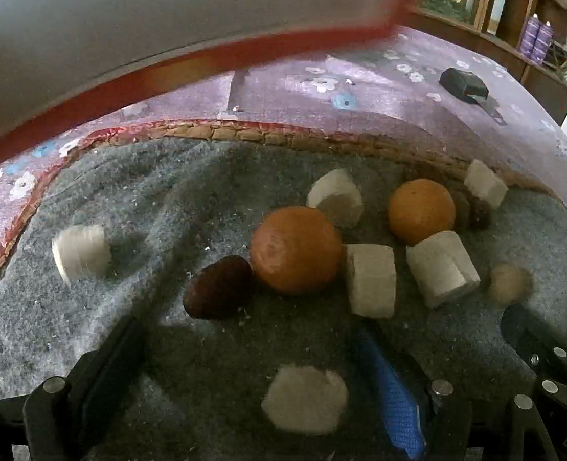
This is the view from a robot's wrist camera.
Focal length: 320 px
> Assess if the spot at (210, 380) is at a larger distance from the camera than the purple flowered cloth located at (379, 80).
No.
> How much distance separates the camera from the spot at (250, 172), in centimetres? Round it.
About 17 centimetres.
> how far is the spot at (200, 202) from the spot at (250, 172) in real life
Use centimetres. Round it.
About 3 centimetres.
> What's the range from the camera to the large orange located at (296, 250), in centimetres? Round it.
About 11 centimetres.
